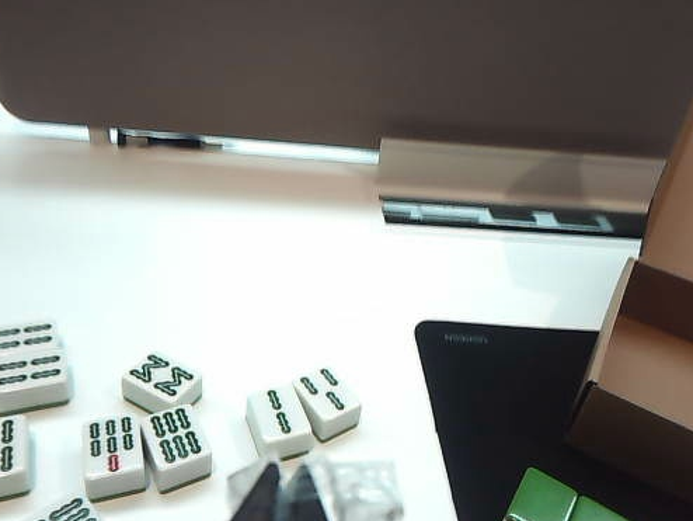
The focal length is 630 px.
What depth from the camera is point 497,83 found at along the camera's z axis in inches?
28.28

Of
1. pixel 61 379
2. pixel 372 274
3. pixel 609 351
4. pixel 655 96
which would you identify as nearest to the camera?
pixel 61 379

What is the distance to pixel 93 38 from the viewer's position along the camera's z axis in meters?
0.66

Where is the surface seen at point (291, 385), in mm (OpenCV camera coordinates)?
(-38, 86, 442)

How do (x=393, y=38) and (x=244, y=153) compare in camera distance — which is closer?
(x=393, y=38)

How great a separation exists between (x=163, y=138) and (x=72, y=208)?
0.18 meters

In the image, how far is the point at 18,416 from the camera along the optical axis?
39.4cm

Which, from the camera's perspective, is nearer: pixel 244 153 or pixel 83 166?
pixel 83 166

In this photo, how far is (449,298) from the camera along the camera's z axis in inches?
22.86

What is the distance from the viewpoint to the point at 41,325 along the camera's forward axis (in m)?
0.46

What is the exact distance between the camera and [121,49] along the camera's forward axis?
67.1 centimetres

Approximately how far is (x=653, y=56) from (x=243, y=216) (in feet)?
1.60

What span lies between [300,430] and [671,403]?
291 millimetres

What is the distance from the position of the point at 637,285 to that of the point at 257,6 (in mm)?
457

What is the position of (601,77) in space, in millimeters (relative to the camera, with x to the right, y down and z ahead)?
(290, -208, 720)

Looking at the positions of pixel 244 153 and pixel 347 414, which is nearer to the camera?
pixel 347 414

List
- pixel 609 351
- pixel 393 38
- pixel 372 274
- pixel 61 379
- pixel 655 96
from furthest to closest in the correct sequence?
pixel 655 96, pixel 393 38, pixel 372 274, pixel 609 351, pixel 61 379

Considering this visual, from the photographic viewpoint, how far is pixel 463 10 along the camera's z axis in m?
0.67

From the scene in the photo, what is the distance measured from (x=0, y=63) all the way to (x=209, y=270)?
344 mm

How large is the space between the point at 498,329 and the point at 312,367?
0.17 m

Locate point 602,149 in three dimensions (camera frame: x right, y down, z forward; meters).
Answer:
(0.313, -0.136, 0.776)

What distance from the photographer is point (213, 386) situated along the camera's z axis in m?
0.46

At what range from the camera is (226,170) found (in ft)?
2.39
